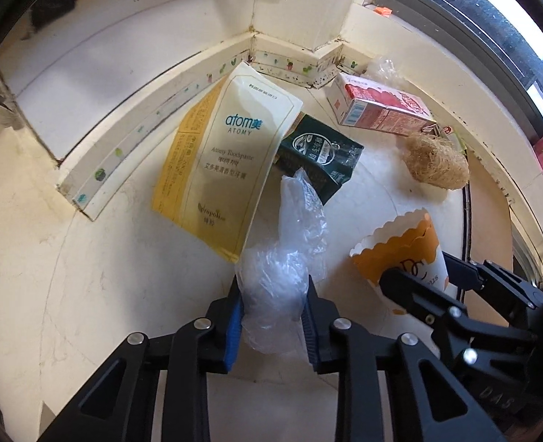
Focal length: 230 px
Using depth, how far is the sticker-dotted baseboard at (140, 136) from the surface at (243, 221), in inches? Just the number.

5.4

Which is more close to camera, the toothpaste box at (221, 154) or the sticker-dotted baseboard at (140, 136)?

toothpaste box

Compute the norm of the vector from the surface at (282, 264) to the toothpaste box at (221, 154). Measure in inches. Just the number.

2.5

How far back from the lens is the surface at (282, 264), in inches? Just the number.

4.2

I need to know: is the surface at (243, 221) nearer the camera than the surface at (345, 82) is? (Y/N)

Y

